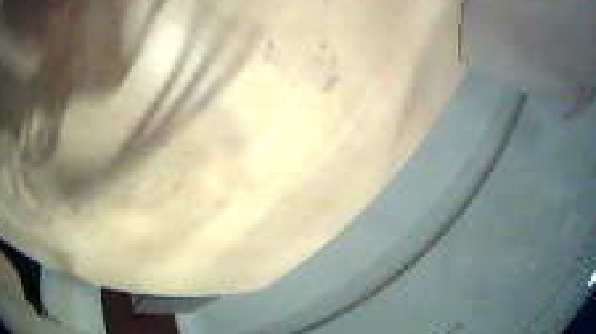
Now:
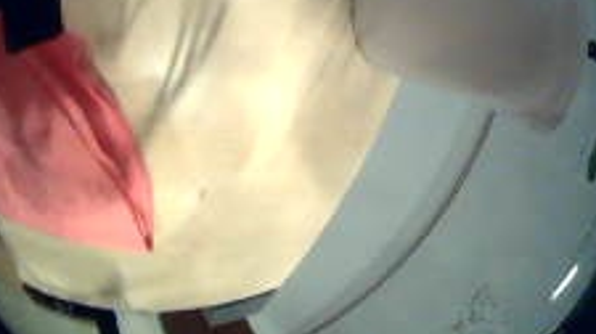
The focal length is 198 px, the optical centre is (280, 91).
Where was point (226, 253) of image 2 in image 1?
[267, 217]
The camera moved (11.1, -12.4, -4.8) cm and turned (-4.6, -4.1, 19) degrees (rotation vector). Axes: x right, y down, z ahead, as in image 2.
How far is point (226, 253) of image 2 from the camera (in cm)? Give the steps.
Same point in image 1: (267, 217)
Lens distortion: too large to triangulate
Depth by eye: about 22.1 cm
